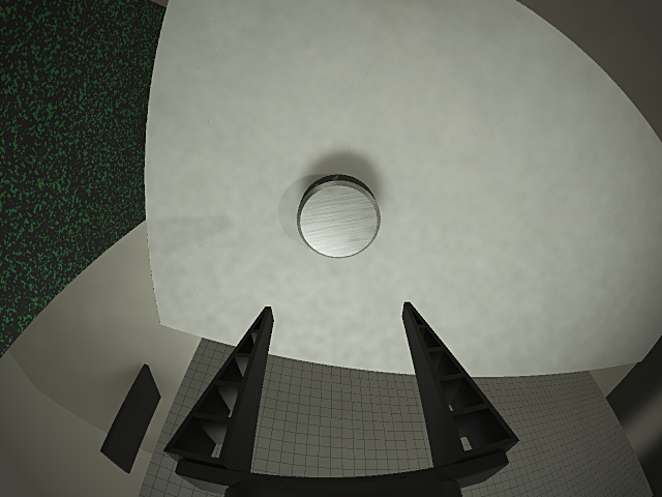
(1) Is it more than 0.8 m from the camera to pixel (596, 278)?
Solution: No.
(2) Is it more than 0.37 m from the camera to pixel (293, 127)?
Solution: No.
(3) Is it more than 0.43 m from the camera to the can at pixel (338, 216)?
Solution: No.
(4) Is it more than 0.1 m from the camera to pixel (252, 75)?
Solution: Yes.
